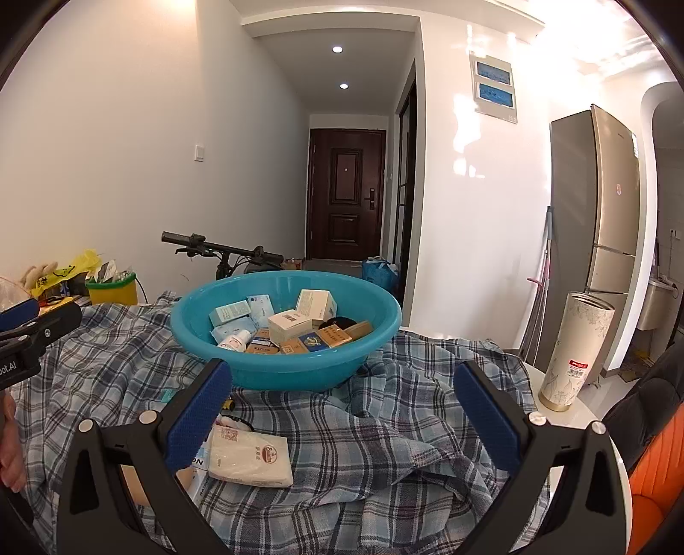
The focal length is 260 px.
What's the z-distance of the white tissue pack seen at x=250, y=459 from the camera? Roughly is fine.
About 19 centimeters.
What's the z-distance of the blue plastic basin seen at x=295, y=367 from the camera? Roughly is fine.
About 24 centimeters.
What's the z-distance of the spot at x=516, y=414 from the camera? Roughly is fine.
About 6 centimeters.
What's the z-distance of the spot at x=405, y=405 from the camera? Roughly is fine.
About 30 centimeters.
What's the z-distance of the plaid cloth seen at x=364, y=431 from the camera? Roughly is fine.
About 21 centimeters.
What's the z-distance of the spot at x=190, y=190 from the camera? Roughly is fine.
About 118 centimeters.
